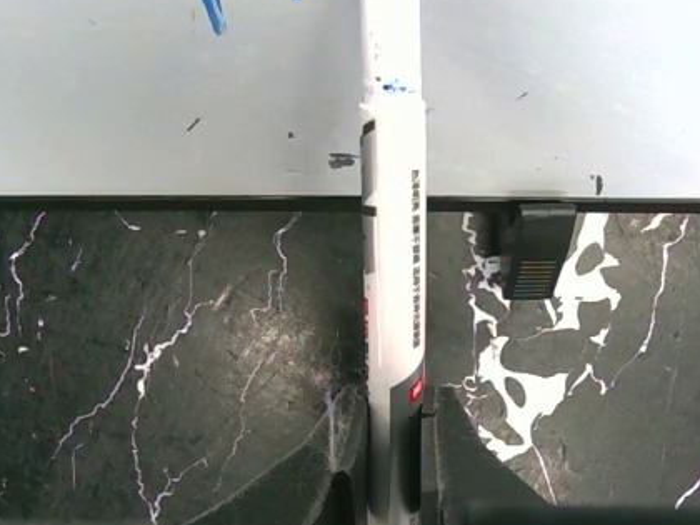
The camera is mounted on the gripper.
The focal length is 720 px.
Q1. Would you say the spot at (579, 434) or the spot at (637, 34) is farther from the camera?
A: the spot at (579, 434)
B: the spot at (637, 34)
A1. A

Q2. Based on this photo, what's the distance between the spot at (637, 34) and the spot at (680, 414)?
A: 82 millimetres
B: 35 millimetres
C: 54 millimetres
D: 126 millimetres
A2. D

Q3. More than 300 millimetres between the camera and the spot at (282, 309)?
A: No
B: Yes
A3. A

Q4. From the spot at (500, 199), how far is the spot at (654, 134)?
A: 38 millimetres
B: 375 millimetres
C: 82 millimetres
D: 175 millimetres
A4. A

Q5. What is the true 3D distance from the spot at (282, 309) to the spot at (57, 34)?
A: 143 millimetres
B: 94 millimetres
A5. B

